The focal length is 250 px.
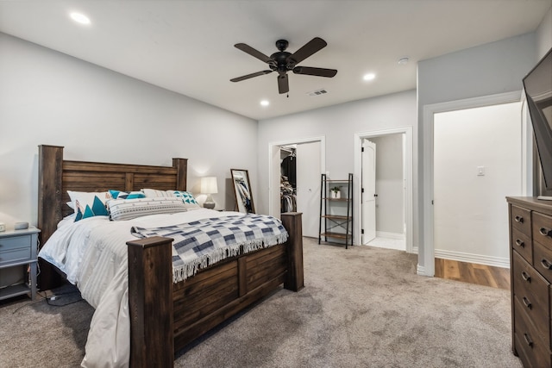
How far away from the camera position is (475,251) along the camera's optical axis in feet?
11.8

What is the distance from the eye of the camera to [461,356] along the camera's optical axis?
1649mm

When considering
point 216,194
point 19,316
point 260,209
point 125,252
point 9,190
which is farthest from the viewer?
point 260,209

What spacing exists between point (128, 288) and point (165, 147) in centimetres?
302

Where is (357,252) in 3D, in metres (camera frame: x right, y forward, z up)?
(1.35, 4.13, -1.15)

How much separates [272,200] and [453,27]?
166 inches

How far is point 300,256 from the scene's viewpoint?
107 inches

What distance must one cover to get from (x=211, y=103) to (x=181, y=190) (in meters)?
1.84

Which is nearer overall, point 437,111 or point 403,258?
point 437,111

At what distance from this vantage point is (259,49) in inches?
114

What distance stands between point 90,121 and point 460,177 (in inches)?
204

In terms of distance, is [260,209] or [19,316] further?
[260,209]

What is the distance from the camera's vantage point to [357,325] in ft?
6.62

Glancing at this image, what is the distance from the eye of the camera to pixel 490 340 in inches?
71.2

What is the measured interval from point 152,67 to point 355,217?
13.2 ft

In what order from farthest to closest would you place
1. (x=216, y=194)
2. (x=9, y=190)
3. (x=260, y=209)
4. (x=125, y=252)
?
(x=260, y=209)
(x=216, y=194)
(x=9, y=190)
(x=125, y=252)

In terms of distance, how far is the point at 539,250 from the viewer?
1240 mm

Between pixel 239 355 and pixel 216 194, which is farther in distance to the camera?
pixel 216 194

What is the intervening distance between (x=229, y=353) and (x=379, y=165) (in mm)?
4720

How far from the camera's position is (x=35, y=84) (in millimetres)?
2771

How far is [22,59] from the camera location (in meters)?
2.68

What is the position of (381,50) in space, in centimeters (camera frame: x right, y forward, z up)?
(123, 291, 156)

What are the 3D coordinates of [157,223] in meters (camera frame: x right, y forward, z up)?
(-1.11, 2.34, -0.37)
